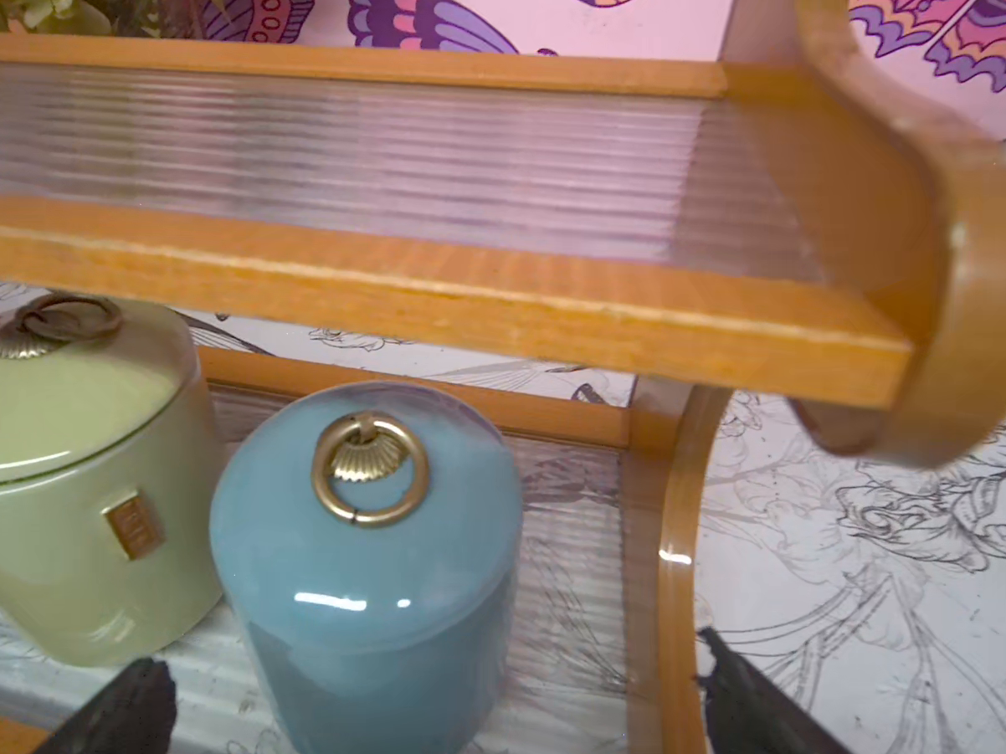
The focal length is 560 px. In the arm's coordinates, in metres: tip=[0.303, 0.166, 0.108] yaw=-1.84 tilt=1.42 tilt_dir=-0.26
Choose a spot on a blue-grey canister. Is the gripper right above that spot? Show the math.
Blue-grey canister: at (364, 572)
Where the gripper would land: below the picture
Gap right in the picture ~ -0.015 m
Gap up in the picture ~ 0.026 m
Picture right, in the arm's axes = (cos(yaw), sin(yaw)) = (cos(-1.84), sin(-1.84)) = (-0.266, -0.964)
Picture up, in the arm's axes = (-sin(yaw), cos(yaw)) = (0.964, -0.266)
Move = gap right * picture right + gap up * picture up = -0.015 * (-0.266, -0.964) + 0.026 * (0.964, -0.266) = (0.029, 0.008) m
Goal = tip + move = (0.303, 0.166) + (0.029, 0.008) = (0.332, 0.174) m
Length of the move = sqrt(0.029**2 + 0.008**2) = 0.030 m
Lined up (within 0.02 m)? 0.030 >= 0.02, so no
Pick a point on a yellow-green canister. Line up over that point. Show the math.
Yellow-green canister: at (52, 476)
Where the gripper would land: below the picture
Gap right in the picture ~ -0.098 m
Gap up in the picture ~ 0.053 m
Picture right, in the arm's axes = (cos(yaw), sin(yaw)) = (cos(-1.84), sin(-1.84)) = (-0.266, -0.964)
Picture up, in the arm's axes = (-sin(yaw), cos(yaw)) = (0.964, -0.266)
Move = gap right * picture right + gap up * picture up = -0.098 * (-0.266, -0.964) + 0.053 * (0.964, -0.266) = (0.077, 0.080) m
Goal = tip + move = (0.303, 0.166) + (0.077, 0.080) = (0.380, 0.246) m
Length of the move = sqrt(0.077**2 + 0.080**2) = 0.111 m
Lined up already (within 0.02 m)? 0.111 >= 0.02, so no
